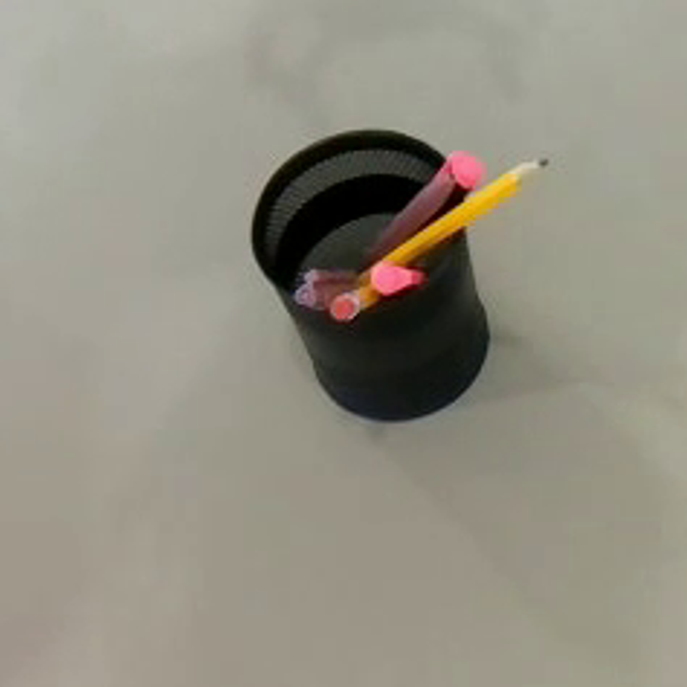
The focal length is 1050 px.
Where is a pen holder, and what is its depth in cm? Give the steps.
Pixel: (407, 357)
Endpoints: (330, 140), (409, 419)
Size in pixels = √((409 - 330)² + (419 - 140)²) = 290 px
Actual size ≈ 12.4 cm
Depth = focal length · actual size / size in pixels = 1050 · 12.4 / 290 = 44.9 cm
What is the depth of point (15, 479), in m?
0.48
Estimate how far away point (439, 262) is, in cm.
37.7
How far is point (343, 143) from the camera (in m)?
0.40
